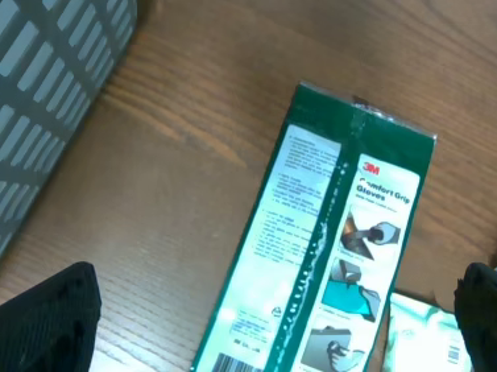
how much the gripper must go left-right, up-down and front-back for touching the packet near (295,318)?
To get to the packet near (295,318): 1.5 centimeters to the right, 21.1 centimeters down and 17.2 centimeters forward.
